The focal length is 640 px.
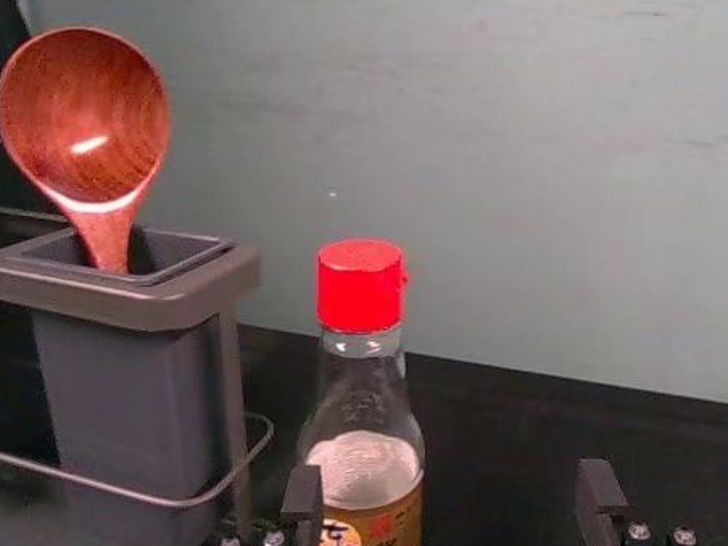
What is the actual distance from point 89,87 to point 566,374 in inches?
27.11

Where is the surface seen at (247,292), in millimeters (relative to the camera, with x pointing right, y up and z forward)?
(-42, -7, 235)

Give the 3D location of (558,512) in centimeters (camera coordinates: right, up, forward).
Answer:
(11.0, -13.6, 35.6)

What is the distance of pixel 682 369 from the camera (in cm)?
74.8

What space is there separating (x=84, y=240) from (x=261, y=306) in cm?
67.1

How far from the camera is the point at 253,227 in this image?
34.55 inches

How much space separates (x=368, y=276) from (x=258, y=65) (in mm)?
660

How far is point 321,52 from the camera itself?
757 millimetres

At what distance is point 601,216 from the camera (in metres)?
0.71

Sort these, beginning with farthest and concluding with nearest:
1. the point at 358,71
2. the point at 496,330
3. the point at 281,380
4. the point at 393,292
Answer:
the point at 496,330 → the point at 358,71 → the point at 281,380 → the point at 393,292

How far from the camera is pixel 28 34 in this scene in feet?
2.86

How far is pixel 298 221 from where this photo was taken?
2.787 feet

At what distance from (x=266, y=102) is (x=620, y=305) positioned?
0.50 meters

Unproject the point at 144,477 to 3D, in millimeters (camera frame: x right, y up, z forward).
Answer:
(-82, -76, 245)

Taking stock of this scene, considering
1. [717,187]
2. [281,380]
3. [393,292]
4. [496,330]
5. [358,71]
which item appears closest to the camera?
[393,292]

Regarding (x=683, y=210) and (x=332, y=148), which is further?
(x=332, y=148)

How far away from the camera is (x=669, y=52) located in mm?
630

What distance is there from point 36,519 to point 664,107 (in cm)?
65.4

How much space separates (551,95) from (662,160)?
14.1 centimetres

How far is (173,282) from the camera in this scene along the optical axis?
21.1 centimetres

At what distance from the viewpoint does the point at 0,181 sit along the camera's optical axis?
2.962 ft

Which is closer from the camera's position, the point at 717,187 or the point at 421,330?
the point at 717,187

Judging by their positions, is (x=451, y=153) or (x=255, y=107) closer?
(x=451, y=153)
